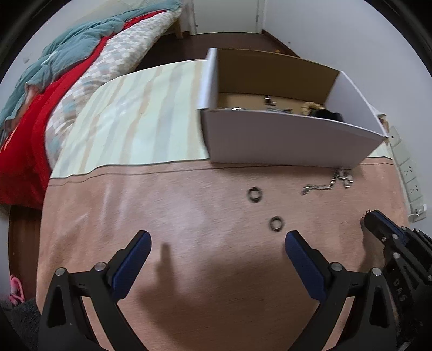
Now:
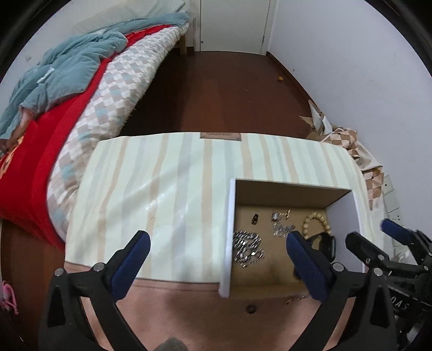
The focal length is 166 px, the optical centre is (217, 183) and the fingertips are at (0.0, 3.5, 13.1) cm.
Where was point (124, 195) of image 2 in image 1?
[118, 104]
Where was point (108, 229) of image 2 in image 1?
[98, 131]
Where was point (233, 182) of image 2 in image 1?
[214, 51]
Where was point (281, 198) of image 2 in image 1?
[274, 86]
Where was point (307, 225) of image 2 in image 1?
[306, 109]
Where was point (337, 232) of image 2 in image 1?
[340, 110]
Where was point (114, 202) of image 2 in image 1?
[107, 111]
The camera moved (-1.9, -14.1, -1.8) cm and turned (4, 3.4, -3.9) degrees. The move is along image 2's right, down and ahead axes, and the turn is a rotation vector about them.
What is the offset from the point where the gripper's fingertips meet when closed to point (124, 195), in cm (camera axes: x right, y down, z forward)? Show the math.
Match in image 1: (118, 104)
Lens distortion: too large to triangulate
Depth by eye ≈ 22.5 cm
Right of the camera ≈ -14.2 cm
Down from the camera ≈ 1.8 cm
Offset = (right, down, depth) - fingertips = (-14.2, 1.8, 22.5) - (0.0, 3.5, 13.1) = (-14.2, -1.7, 9.4) cm
Between the fingers? no
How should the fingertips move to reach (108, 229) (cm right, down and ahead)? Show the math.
Match in image 1: (98, 131)
Lens distortion: too large to triangulate
Depth by eye ≈ 19.8 cm
Right of the camera ≈ -16.1 cm
Down from the camera ≈ 6.8 cm
Offset = (right, down, depth) - fingertips = (-16.1, 6.8, 19.8) - (0.0, 3.5, 13.1) = (-16.1, 3.3, 6.7) cm
Between the fingers? no
